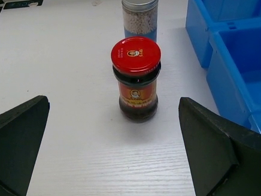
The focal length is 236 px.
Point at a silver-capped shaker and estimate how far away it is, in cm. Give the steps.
Pixel: (140, 12)
Endpoints: (122, 13), (157, 13)
Apparent size = 157 - 122 = 35 px
True size ~ 5.5 cm
Distance = focal length * true size / apparent size = 236 * 5.5 / 35 = 37.1 cm
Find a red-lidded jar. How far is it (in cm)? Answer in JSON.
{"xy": [136, 79], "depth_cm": 30.6}
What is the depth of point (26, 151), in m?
0.119
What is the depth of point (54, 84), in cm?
46.3
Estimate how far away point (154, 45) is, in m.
0.316
